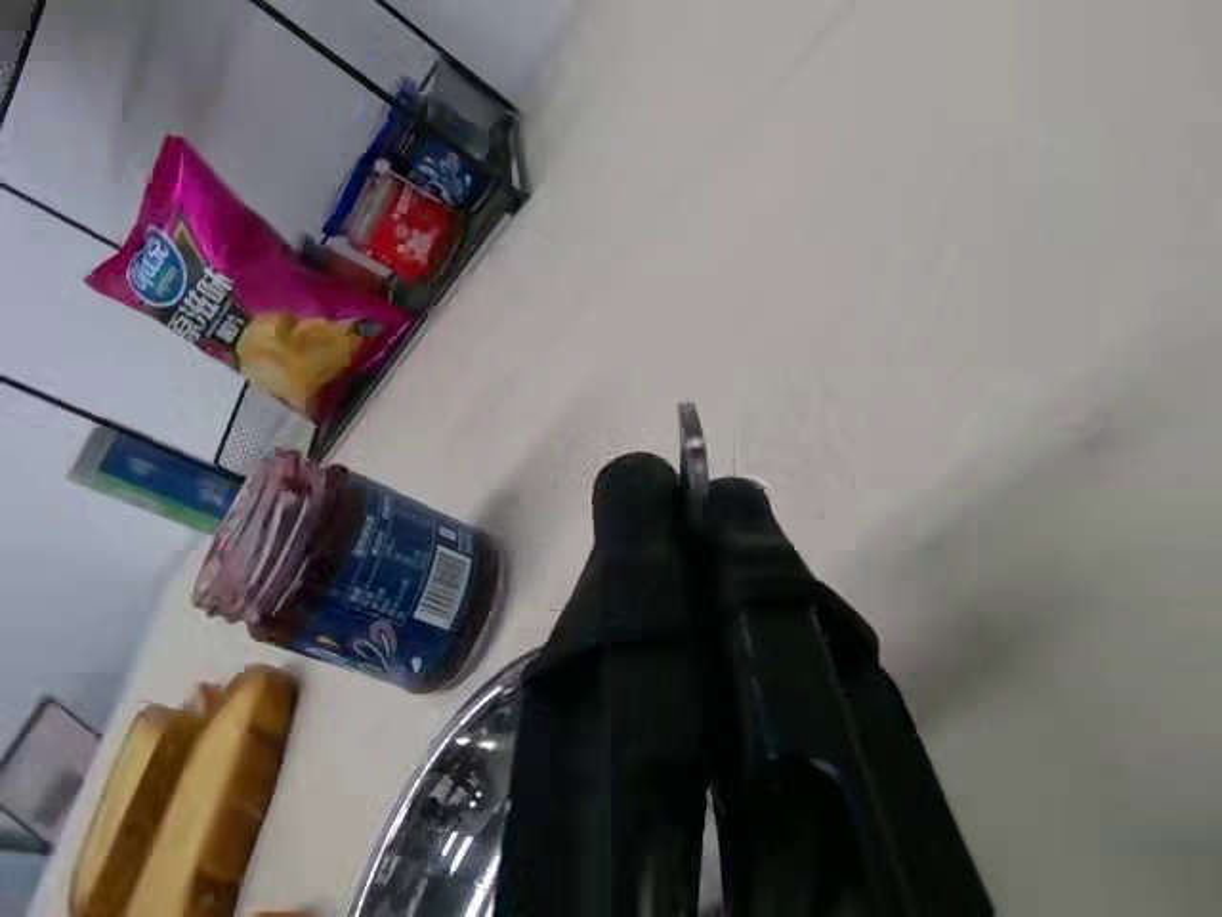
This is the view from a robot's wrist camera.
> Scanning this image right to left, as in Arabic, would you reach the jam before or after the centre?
after
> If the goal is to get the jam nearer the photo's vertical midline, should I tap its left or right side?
left
